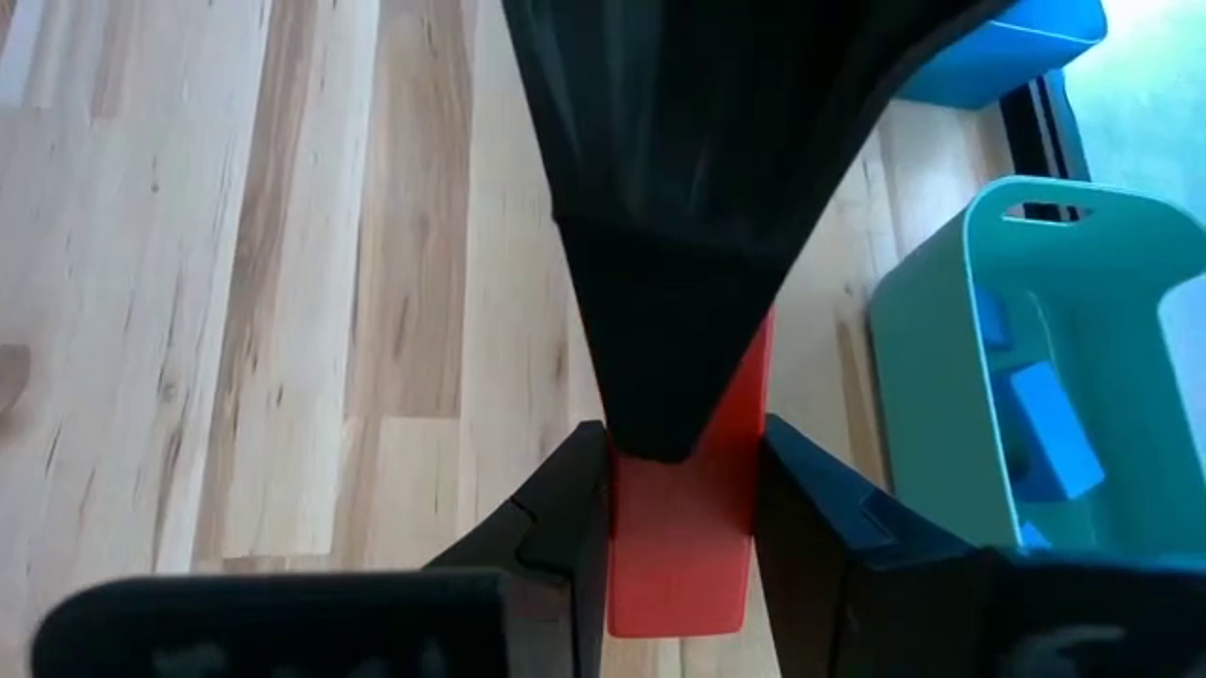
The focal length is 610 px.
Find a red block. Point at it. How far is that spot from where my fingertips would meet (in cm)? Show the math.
Where the fingertips would meet: at (674, 445), depth ≈ 10.9 cm
Red block: at (679, 564), depth ≈ 9.5 cm
Ahead = object depth - fingertip depth = 9.5 - 10.9 = -1.4 cm
Right of the fingertips ≈ -0.1 cm
Down from the fingertips ≈ 1.6 cm
Total distance = sqrt(ahead^2 + right^2 + down^2) = sqrt((-1.4)^2 + (-0.1)^2 + 1.6^2) = 2.1 cm
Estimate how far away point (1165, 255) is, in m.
0.28
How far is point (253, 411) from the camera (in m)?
0.23
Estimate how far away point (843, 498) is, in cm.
7.4
